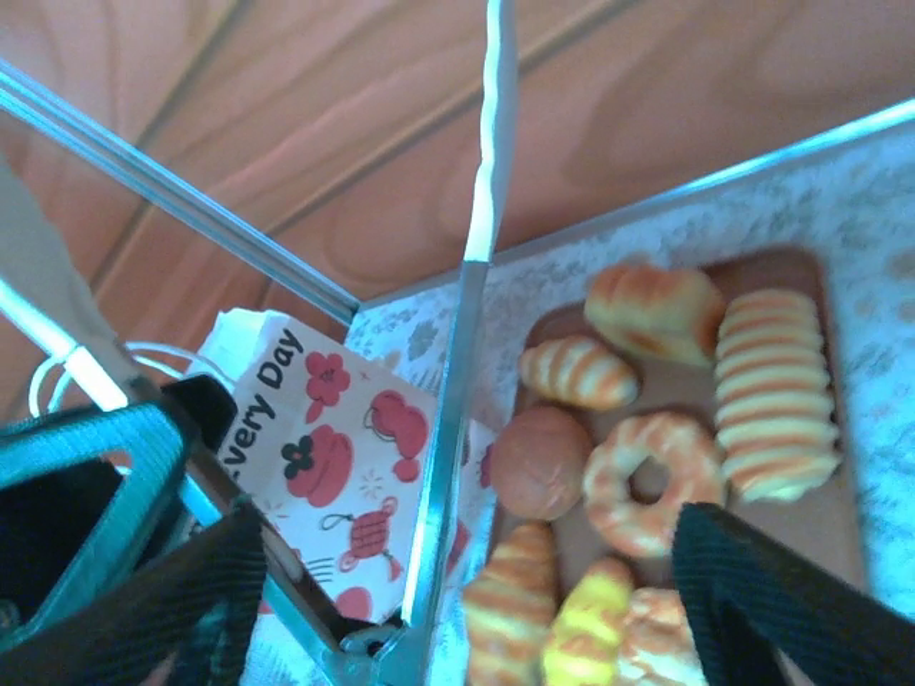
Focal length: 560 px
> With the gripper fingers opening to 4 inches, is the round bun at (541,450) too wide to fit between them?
no
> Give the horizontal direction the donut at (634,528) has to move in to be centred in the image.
left
